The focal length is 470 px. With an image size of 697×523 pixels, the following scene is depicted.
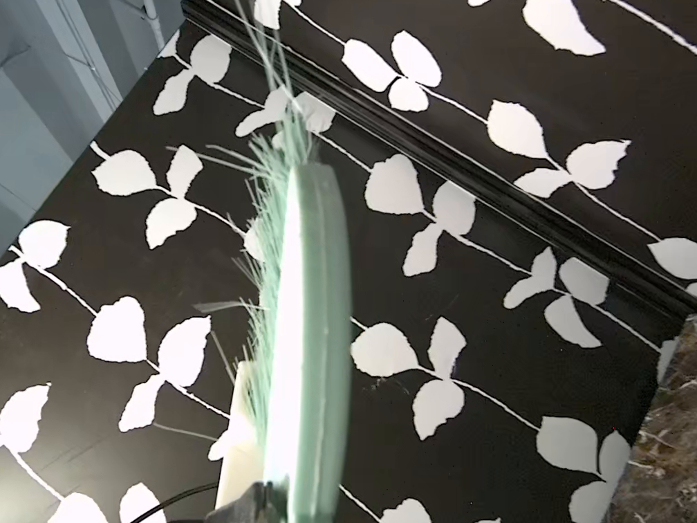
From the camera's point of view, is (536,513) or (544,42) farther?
(536,513)

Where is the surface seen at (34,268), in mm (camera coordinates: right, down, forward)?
(-487, 10, 655)

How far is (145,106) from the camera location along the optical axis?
0.757 meters

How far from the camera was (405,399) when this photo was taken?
69.9cm

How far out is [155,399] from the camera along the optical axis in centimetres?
63.5

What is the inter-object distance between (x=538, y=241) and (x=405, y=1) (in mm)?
398

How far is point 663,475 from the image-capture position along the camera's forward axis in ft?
2.028

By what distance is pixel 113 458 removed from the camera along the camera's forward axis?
0.603m

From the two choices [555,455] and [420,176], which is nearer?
[555,455]

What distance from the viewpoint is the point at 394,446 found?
26.71 inches

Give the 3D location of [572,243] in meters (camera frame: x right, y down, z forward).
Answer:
(0.339, -0.022, 0.786)

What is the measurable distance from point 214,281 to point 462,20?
0.460m

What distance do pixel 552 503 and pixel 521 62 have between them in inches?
21.73

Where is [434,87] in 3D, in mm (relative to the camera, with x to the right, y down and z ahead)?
(115, -227, 706)

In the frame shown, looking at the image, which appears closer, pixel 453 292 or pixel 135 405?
pixel 135 405

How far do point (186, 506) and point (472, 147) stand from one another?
2.133 ft

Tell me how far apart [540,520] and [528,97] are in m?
0.535

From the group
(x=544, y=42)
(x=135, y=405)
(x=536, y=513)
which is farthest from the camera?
(x=536, y=513)

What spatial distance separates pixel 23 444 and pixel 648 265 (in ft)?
3.129

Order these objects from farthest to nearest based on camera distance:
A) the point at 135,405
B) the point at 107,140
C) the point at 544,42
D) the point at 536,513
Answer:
the point at 107,140
the point at 536,513
the point at 135,405
the point at 544,42

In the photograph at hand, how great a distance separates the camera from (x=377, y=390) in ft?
2.285

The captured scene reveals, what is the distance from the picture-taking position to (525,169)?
742 millimetres

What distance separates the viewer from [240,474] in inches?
7.88
